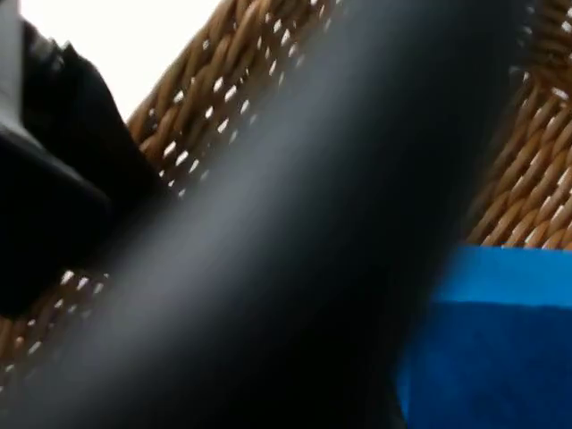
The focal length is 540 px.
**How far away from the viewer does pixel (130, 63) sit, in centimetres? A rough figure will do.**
around 35 cm

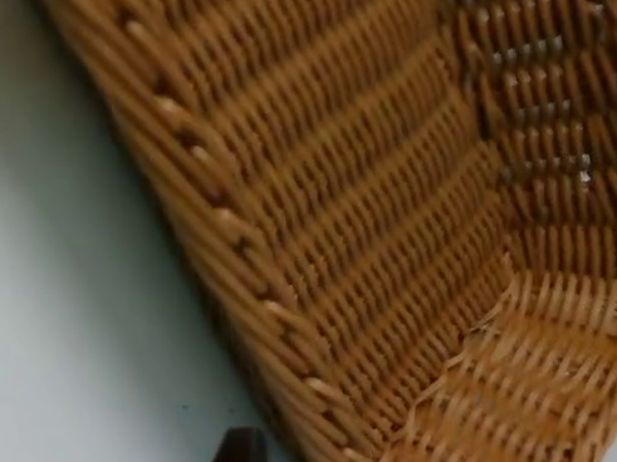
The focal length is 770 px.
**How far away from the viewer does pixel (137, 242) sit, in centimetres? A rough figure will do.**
around 23 cm

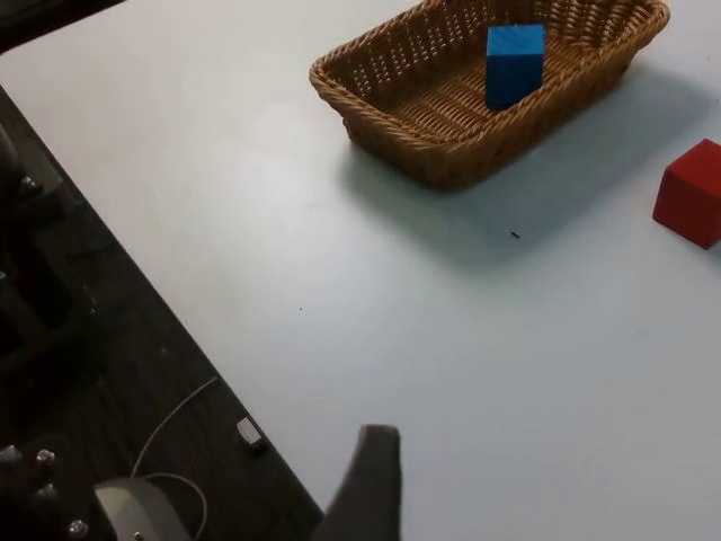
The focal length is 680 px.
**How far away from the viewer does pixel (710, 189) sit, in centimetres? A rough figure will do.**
around 48 cm

